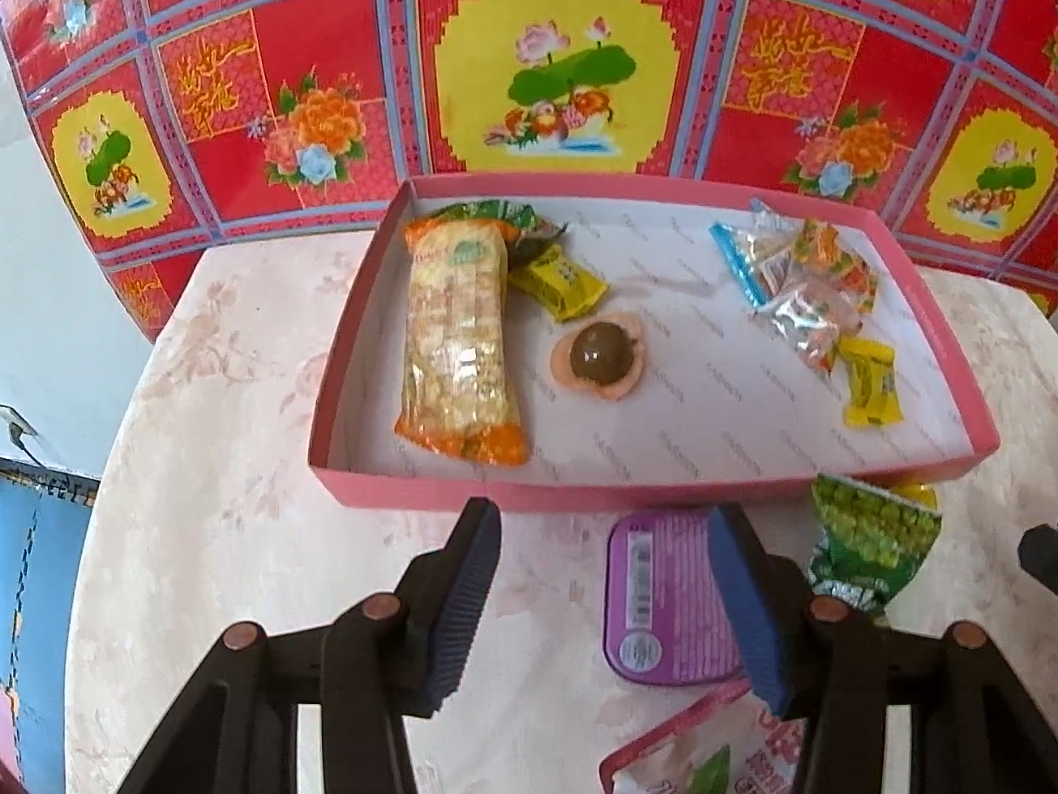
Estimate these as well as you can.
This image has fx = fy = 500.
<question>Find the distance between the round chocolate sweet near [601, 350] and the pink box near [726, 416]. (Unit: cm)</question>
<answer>about 5.9 centimetres</answer>
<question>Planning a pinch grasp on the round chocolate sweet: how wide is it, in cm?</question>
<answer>about 2.5 centimetres</answer>
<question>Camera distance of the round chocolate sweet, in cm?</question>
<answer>about 19.9 centimetres</answer>
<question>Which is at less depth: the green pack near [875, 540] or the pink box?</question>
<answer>the green pack</answer>
